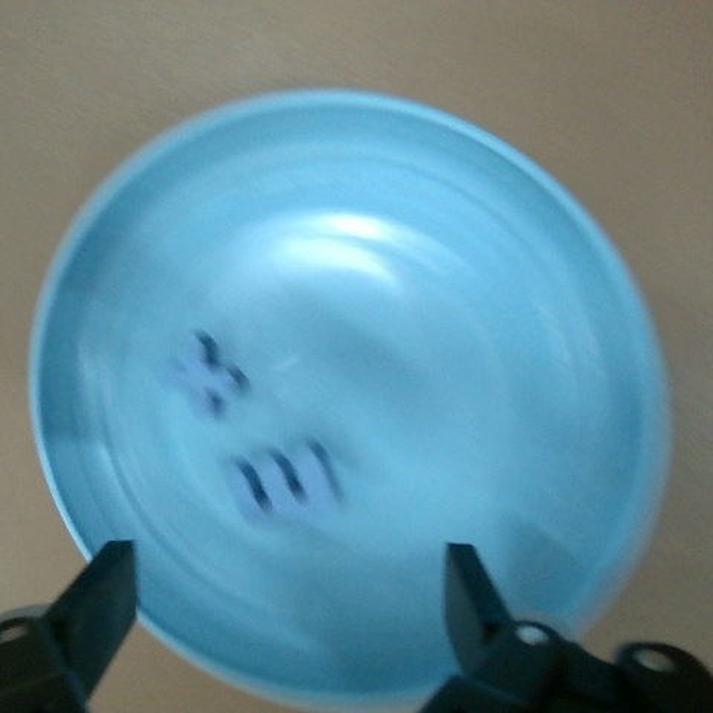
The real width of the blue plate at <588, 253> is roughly 197 mm.
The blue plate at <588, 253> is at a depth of 159 mm.
